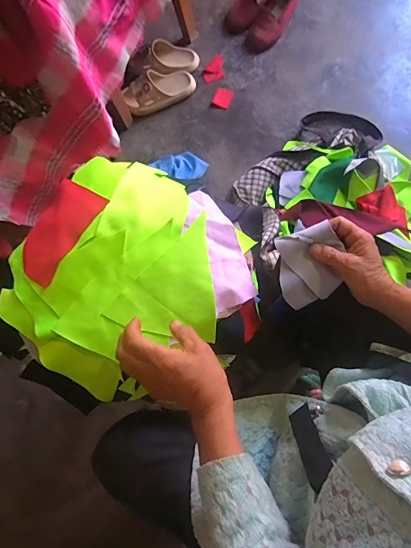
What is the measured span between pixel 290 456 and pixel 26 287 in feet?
1.318

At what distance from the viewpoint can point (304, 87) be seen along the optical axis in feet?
3.710

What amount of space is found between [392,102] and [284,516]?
3.646 feet

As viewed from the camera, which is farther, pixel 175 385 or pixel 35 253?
pixel 35 253

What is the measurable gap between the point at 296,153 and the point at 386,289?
644 mm

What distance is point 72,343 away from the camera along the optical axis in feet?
1.590

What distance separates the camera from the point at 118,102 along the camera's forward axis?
108.2 centimetres

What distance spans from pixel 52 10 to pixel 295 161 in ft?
1.952

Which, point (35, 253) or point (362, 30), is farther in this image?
point (362, 30)

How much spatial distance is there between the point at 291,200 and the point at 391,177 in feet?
0.983

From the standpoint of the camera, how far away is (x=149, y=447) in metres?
0.485

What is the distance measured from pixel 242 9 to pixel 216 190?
0.568 metres

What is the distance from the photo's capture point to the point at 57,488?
871 millimetres

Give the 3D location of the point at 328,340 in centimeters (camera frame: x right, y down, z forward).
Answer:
(28.9, 15.8, 83.7)

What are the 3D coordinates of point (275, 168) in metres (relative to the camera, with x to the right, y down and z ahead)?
(0.186, -0.276, 0.989)

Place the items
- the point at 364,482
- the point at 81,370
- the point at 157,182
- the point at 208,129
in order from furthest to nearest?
the point at 208,129 → the point at 157,182 → the point at 81,370 → the point at 364,482

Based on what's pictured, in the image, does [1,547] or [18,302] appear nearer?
[18,302]

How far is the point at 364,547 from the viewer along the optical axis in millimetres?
238

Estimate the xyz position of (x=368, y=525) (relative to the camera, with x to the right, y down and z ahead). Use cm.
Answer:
(11.8, 18.3, 24.6)

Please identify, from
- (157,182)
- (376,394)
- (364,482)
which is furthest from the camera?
(157,182)

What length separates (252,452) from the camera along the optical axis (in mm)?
476

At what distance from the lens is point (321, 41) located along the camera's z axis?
1159 mm

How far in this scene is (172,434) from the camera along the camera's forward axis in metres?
0.493
